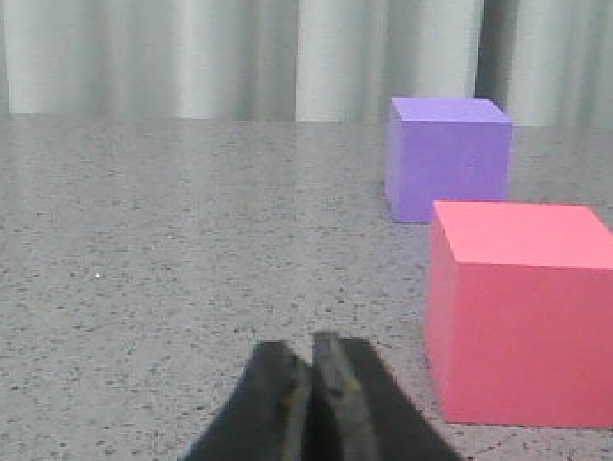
depth to the red-pink cube at pixel <532, 312>:
28.8 cm
true distance the red-pink cube at pixel <532, 312> to the purple cube at pixel <447, 156>:
20.0 cm
point <500, 123> depth estimate:
47.0 cm
farthest of the purple cube at pixel <447, 156> and point <417, 296>:
the purple cube at pixel <447, 156>
